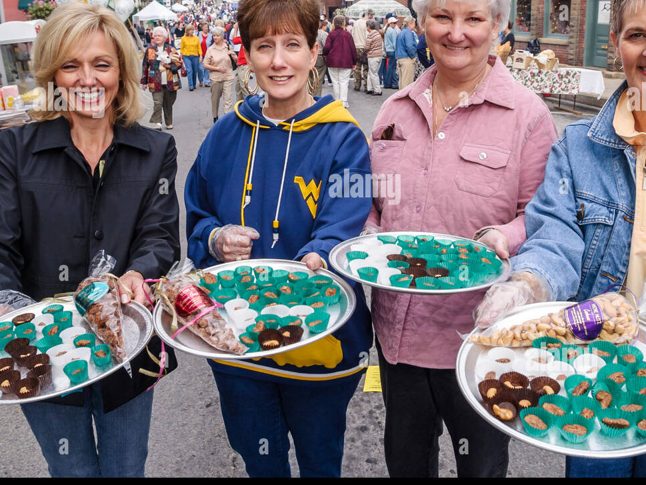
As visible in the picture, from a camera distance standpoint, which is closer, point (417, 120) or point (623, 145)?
point (623, 145)

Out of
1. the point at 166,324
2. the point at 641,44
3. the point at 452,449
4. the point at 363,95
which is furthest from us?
the point at 363,95

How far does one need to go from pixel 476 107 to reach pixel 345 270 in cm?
82

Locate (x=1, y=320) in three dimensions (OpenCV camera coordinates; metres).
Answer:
(-1.09, 0.26, 2.18)

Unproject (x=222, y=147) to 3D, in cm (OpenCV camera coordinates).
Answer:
(-42, -40, 257)

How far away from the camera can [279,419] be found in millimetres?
2546

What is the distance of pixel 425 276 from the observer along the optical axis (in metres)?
2.10

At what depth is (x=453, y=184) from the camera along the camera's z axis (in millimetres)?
2343

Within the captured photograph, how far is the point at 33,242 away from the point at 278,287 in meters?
0.96

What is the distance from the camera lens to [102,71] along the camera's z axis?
7.87 ft

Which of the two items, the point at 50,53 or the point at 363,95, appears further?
the point at 363,95

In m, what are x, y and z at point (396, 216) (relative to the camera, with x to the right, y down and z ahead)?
(0.30, -0.11, 2.49)

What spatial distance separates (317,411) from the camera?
249cm

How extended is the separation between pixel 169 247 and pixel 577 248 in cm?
153

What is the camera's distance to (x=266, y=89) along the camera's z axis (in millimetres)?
2401

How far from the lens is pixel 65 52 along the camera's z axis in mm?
2314

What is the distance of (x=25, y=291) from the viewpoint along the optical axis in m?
2.47

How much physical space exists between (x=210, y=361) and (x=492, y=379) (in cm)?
128

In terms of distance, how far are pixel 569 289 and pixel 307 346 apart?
96cm

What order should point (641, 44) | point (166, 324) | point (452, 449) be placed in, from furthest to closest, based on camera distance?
point (452, 449) → point (166, 324) → point (641, 44)

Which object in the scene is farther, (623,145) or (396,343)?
(396,343)

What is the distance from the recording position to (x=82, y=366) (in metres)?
2.02

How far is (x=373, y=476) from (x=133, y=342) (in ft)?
5.68
